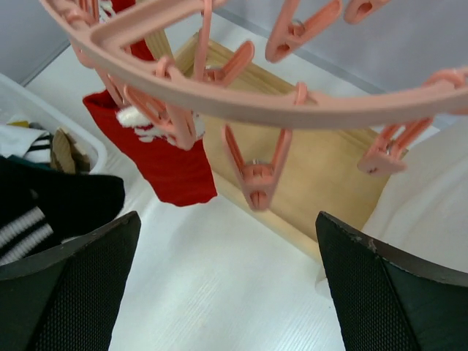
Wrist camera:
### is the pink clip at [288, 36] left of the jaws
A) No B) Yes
A) No

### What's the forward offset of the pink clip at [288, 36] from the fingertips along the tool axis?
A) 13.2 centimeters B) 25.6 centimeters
A) 13.2 centimeters

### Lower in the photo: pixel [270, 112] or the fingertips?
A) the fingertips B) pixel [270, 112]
A) the fingertips

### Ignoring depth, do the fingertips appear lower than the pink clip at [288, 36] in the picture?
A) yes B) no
A) yes

